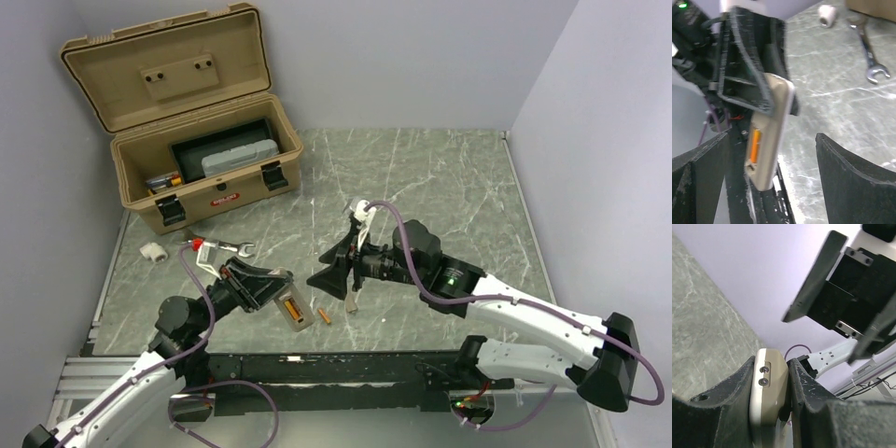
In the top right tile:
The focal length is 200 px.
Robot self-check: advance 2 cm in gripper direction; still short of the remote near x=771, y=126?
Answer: yes
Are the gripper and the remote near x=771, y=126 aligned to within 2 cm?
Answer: no
